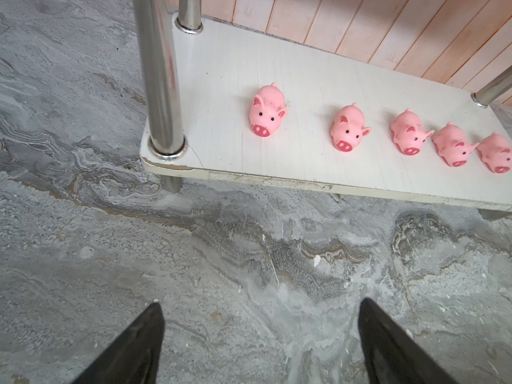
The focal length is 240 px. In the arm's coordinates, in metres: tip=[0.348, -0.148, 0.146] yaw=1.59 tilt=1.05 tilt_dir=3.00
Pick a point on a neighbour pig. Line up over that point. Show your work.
Neighbour pig: pixel (454, 148)
Going straight down, the gripper lands at: (218, 324)
Offset right in the picture ≈ 0.240 m
Offset up in the picture ≈ 0.161 m
Picture right, in the arm's axes = (cos(yaw), sin(yaw)) = (cos(1.59), sin(1.59)) = (-0.019, 1.000)
Picture up, in the arm's axes = (-sin(yaw), cos(yaw)) = (-1.000, -0.019)
Move = offset right × picture right + offset up × picture up = 0.240 × (-0.019, 1.000) + 0.161 × (-1.000, -0.019) = (-0.166, 0.237) m
Goal = tip + move = (0.348, -0.148) + (-0.166, 0.237) = (0.182, 0.089) m
Distance to move = √((-0.166)² + 0.237²) = 0.289 m
Lined up already (within 0.02 m)? 0.289 ≥ 0.02, so no
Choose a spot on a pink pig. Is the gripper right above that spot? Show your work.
Pink pig: pixel (409, 132)
Going straight down, the gripper lands at: (218, 324)
Offset right in the picture ≈ 0.176 m
Offset up in the picture ≈ 0.167 m
Picture right, in the arm's axes = (cos(yaw), sin(yaw)) = (cos(1.59), sin(1.59)) = (-0.019, 1.000)
Picture up, in the arm's axes = (-sin(yaw), cos(yaw)) = (-1.000, -0.019)
Move = offset right × picture right + offset up × picture up = 0.176 × (-0.019, 1.000) + 0.167 × (-1.000, -0.019) = (-0.170, 0.173) m
Goal = tip + move = (0.348, -0.148) + (-0.170, 0.173) = (0.178, 0.025) m
Distance to move = √((-0.170)² + 0.173²) = 0.243 m
Lined up (within 0.02 m)? 0.243 ≥ 0.02, so no
